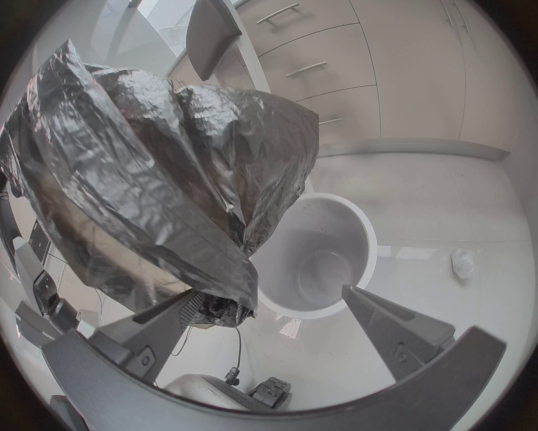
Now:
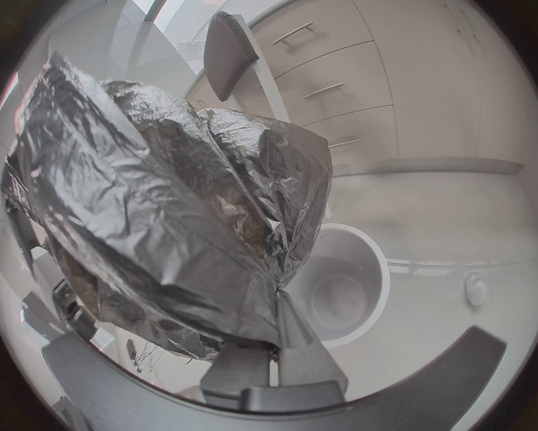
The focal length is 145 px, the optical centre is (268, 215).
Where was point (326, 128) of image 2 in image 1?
[309, 106]
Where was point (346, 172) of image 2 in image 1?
[328, 152]
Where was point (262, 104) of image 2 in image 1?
[244, 82]
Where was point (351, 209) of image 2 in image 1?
[334, 188]
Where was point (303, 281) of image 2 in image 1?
[287, 256]
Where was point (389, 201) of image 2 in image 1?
[371, 179]
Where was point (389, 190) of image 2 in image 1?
[372, 169]
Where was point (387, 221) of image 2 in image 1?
[370, 199]
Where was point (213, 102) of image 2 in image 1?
[193, 81]
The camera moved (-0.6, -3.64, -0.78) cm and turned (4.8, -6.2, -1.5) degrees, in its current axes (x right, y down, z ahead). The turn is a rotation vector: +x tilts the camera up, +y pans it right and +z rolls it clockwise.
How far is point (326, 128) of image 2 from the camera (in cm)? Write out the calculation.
Match in image 1: (309, 106)
Lens distortion: too large to triangulate
Estimated depth ≈ 50.7 cm
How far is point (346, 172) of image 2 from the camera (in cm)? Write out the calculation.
Match in image 1: (328, 152)
Lens distortion: too large to triangulate
Estimated depth ≈ 68.7 cm
